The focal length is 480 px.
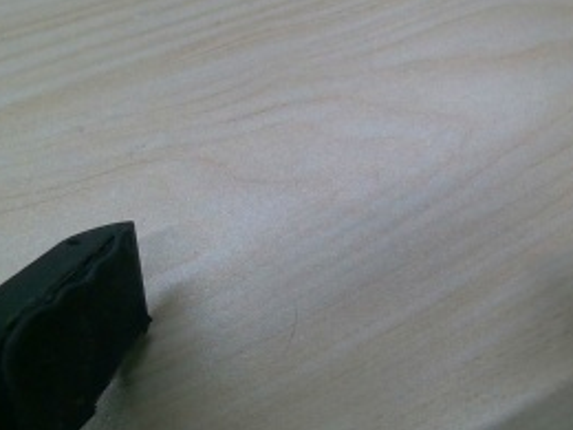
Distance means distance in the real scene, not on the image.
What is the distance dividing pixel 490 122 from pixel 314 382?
0.256 ft

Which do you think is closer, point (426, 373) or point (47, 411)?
point (47, 411)

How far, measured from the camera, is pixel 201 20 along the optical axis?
5.51 inches

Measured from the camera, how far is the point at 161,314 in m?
0.105

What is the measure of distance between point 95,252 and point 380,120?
0.076 metres

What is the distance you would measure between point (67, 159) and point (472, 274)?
10.1 centimetres

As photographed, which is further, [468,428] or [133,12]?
[133,12]

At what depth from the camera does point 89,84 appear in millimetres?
132

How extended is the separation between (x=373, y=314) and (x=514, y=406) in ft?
0.110

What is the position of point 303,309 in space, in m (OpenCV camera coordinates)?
(0.004, 0.020, 0.103)

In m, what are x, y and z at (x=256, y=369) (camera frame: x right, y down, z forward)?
(-0.006, 0.031, 0.098)

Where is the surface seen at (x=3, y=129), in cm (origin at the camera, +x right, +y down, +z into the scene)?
(-7.1, -2.2, 12.8)

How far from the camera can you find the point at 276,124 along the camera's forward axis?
123 mm

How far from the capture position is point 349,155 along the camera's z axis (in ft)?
0.386

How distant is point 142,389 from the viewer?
9.8 cm

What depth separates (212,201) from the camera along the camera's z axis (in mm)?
115

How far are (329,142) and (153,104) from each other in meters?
0.047

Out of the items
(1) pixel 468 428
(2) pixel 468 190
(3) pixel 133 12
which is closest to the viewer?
(1) pixel 468 428

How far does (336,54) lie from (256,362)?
84 millimetres

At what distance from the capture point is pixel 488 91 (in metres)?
0.123

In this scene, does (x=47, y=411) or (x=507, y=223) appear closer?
(x=47, y=411)

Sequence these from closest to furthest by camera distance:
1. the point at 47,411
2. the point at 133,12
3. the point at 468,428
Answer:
the point at 47,411 → the point at 468,428 → the point at 133,12

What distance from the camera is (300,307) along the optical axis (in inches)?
4.05
